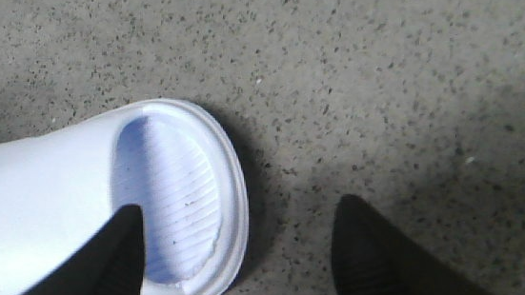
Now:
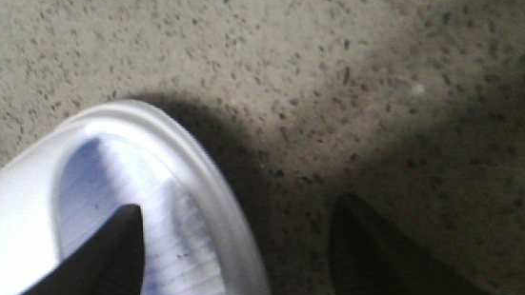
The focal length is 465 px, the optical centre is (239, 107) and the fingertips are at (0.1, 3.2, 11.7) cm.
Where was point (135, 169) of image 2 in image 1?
[169, 144]
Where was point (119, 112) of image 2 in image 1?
[170, 102]
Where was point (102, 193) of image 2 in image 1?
[139, 157]
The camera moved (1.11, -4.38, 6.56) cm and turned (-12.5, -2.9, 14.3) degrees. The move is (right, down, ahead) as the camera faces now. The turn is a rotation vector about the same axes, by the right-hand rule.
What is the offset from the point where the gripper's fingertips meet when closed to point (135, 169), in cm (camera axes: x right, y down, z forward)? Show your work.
Match in image 1: (169, 144)
Lens distortion: small
Without the rotation = (169, 144) rotated by (12.5, 2.9, -14.3) degrees = (191, 56)
Disparity in y = 56 - 169 = -113 px
Pixels from centre = 56 - 107 = -51 px
Depth = (focal length · move down - pixels from centre · move ahead) / disparity = (465 · (-4.38) - (-51) · 6.56) / (-113) = (-2036.7 - (-334.56)) / (-113) = -1702.14 / (-113) = 15.1 cm
Right of the camera = (x - centre x) · depth / focal length = (135 - 239) · 15.1 / 465 = -3.4 cm
Down from the camera = (y - centre y) · depth / focal length = (169 - 107) · 15.1 / 465 = 2.0 cm
Offset = (right, down, depth) - fingertips = (-3.4, 2.0, 15.1) - (0.1, 3.2, 11.7) = (-3.5, -1.2, 3.4) cm
If I closed now, would that point be between the fingertips? no
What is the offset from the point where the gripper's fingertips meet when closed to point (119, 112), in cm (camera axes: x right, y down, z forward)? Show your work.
Match in image 1: (170, 102)
Lens distortion: small
Without the rotation = (170, 102) rotated by (12.5, 2.9, -14.3) degrees = (181, 15)
Disparity in y = 15 - 112 = -97 px
Pixels from centre = 15 - 107 = -92 px
Depth = (focal length · move down - pixels from centre · move ahead) / disparity = (465 · (-4.38) - (-92) · 6.56) / (-97) = (-2036.7 - (-603.52)) / (-97) = -1433.18 / (-97) = 14.8 cm
Right of the camera = (x - centre x) · depth / focal length = (119 - 239) · 14.8 / 465 = -3.8 cm
Down from the camera = (y - centre y) · depth / focal length = (112 - 107) · 14.8 / 465 = 0.2 cm
Offset = (right, down, depth) - fingertips = (-3.8, 0.2, 14.8) - (0.1, 3.2, 11.7) = (-3.9, -3.0, 3.1) cm
If I closed now, would that point be between the fingertips? no
